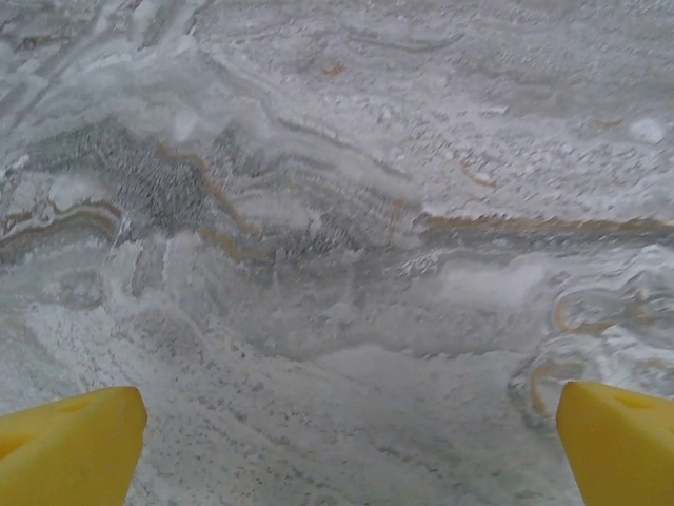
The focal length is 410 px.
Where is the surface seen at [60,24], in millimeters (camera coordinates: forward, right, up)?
(197, -136, 110)

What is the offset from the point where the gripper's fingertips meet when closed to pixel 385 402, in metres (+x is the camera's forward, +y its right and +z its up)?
(0.035, 0.012, -0.011)

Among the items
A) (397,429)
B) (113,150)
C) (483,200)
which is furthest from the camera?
(113,150)

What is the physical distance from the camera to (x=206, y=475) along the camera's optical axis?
5.01 inches

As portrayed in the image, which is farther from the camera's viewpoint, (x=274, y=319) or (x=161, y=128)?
(x=161, y=128)

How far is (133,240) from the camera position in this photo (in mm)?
156

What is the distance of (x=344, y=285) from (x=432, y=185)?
48 millimetres

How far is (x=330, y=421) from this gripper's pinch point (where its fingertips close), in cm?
4.0

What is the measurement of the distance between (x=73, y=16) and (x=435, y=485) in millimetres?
254

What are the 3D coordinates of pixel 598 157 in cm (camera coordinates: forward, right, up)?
(14.6, 9.1, 3.4)

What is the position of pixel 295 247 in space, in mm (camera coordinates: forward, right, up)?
(148, -17, 2)

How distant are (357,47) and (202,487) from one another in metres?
0.17

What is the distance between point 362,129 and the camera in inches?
6.30

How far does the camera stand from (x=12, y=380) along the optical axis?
0.473ft

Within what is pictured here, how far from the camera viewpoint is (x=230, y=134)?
6.54 inches

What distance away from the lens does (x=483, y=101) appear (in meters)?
0.16

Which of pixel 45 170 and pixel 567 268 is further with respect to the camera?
pixel 45 170

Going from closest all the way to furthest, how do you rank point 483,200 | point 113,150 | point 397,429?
1. point 397,429
2. point 483,200
3. point 113,150

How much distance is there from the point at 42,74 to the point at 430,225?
7.44 inches

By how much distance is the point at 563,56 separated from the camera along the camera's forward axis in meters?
0.16

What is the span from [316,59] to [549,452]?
0.544 ft

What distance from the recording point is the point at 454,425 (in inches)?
4.88

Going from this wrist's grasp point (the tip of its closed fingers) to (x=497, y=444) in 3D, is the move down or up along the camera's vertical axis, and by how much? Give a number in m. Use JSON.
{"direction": "down", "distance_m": 0.021}

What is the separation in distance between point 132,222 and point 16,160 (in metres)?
0.07

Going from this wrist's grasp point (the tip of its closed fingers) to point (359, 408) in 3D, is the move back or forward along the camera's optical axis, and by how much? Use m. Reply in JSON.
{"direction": "forward", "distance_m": 0.036}

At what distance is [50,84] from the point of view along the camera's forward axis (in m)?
0.19
